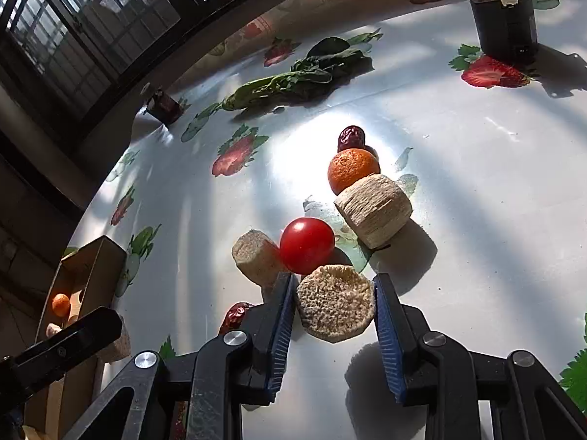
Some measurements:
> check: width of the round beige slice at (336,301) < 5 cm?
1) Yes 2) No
1) Yes
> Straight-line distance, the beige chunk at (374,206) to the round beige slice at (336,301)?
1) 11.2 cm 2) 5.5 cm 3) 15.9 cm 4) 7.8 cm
2) 5.5 cm
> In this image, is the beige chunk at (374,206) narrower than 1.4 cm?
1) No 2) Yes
1) No
